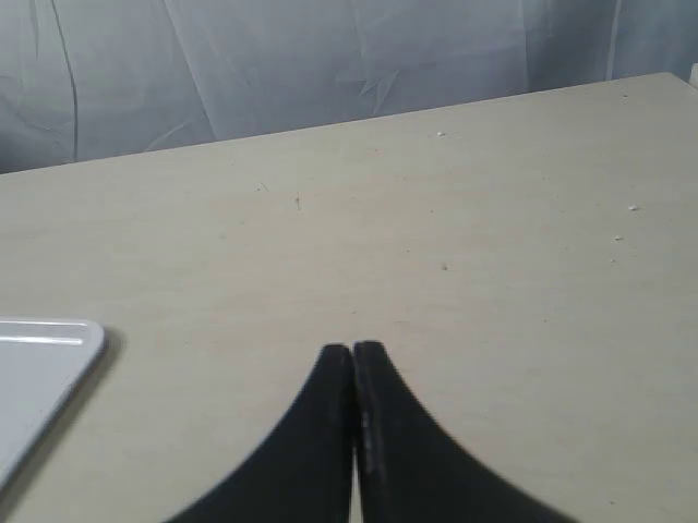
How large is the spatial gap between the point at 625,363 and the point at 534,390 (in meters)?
0.06

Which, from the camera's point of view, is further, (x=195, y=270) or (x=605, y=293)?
(x=195, y=270)

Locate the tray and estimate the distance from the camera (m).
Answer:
(44, 365), 0.395 m

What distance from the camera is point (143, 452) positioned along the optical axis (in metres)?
0.32

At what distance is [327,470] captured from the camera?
2.77 inches

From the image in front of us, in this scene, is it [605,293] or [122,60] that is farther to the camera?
[122,60]

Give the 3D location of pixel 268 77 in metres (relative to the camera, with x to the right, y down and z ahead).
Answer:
(-0.115, -0.236, 0.786)

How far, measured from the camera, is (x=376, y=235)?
467mm

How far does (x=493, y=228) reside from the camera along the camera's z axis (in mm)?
449

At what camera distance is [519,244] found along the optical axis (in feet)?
1.40

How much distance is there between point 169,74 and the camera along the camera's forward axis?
2.581ft

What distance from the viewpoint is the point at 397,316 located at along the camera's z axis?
0.38m

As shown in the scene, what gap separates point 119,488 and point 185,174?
39.5cm

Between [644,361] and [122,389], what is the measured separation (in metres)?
0.33

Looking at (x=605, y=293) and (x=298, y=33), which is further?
(x=298, y=33)

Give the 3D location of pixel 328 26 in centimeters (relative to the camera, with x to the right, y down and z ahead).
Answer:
(-2.6, -29.4, 74.4)

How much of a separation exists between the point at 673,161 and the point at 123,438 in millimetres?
496

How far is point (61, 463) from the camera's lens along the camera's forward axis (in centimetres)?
32.4
